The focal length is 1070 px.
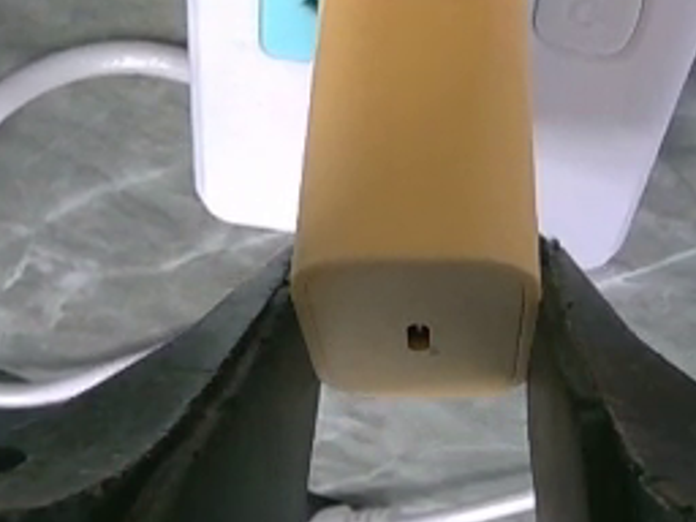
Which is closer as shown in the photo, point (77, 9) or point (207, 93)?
point (207, 93)

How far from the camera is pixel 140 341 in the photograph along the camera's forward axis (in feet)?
1.017

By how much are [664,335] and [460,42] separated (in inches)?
6.45

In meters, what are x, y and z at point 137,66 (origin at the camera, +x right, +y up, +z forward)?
(-0.042, 0.039, 0.218)

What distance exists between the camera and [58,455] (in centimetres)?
8.1

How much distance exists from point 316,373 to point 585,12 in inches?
2.51

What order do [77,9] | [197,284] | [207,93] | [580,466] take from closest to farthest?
1. [580,466]
2. [207,93]
3. [77,9]
4. [197,284]

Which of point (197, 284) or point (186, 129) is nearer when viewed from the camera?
point (186, 129)

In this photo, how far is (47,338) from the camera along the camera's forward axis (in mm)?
317

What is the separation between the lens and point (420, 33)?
123 mm

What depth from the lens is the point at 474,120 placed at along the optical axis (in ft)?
0.392

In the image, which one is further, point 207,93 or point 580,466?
point 207,93

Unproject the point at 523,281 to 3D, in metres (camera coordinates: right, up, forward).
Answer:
(0.019, -0.002, 0.117)

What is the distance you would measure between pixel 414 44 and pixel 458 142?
0.014 meters

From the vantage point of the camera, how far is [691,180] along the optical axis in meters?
0.220

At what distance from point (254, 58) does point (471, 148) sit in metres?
0.059

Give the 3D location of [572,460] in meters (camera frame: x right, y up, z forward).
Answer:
(0.019, -0.017, 0.091)

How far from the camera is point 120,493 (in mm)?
75

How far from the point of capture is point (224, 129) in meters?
0.180

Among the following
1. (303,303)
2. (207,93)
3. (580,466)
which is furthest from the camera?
(207,93)

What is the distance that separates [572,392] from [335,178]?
1.57 inches

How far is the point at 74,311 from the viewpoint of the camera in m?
0.304

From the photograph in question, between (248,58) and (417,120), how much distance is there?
0.178 ft
